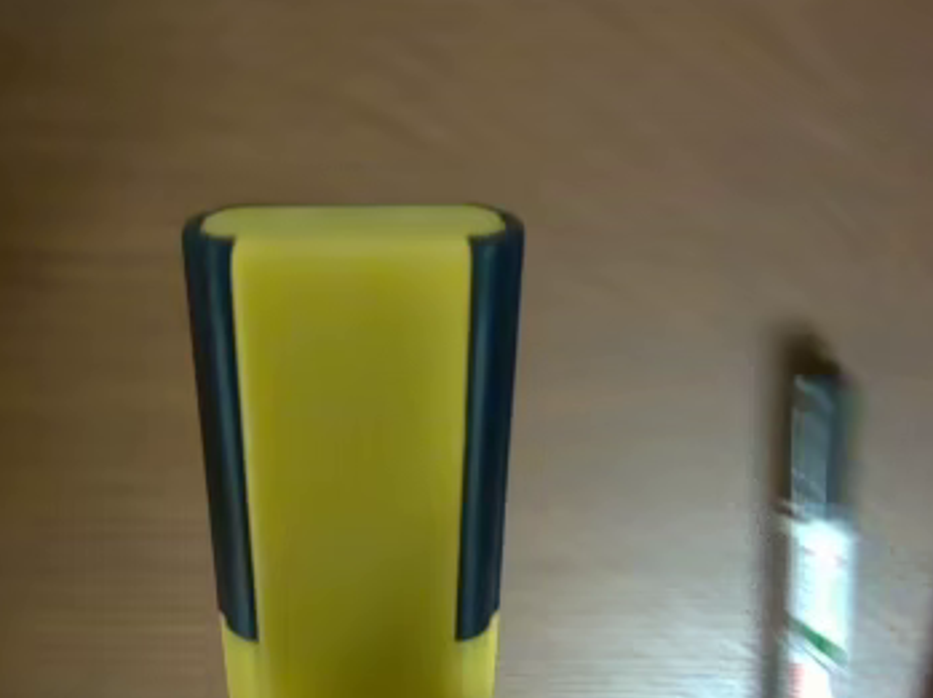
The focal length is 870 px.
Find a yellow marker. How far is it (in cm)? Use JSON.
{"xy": [356, 298], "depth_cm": 6.3}
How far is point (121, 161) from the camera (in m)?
0.223
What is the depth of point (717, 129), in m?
0.214
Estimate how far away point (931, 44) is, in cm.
20.6
